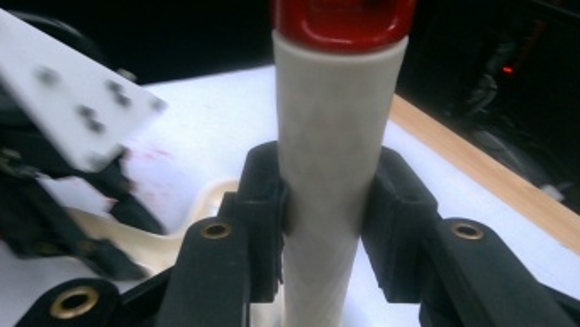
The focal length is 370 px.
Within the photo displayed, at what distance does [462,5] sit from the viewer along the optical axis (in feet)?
4.12

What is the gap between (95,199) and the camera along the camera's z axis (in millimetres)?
287

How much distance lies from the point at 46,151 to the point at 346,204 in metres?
0.14

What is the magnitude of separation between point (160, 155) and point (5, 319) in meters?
0.17

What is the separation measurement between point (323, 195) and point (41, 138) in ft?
0.45

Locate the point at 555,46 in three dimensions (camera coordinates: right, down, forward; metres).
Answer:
(1.136, -0.501, 1.560)

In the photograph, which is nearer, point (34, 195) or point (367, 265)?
point (34, 195)

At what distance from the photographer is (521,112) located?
1.74 metres

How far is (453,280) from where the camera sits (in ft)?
0.20

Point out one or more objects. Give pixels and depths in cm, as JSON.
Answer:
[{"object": "brush handle", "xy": [340, 170], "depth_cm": 7.8}]

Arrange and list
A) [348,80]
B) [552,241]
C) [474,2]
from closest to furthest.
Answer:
[348,80] → [552,241] → [474,2]

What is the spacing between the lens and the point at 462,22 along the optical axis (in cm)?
131.0

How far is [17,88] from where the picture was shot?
124mm

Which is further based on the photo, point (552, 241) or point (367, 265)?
point (552, 241)

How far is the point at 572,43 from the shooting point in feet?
4.91

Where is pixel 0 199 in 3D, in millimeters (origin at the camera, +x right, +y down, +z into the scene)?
(-133, 16, 169)

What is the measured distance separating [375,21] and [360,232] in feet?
0.18

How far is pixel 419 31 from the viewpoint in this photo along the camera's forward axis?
51.58 inches
